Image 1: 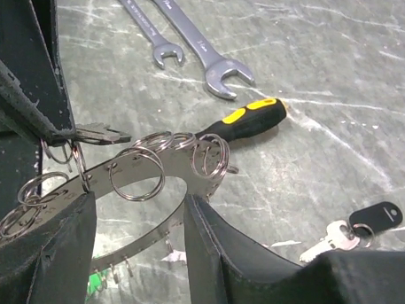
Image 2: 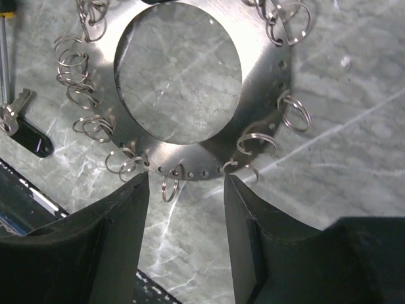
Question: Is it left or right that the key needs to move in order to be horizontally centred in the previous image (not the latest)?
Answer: left

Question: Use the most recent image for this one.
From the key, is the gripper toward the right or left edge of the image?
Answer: right

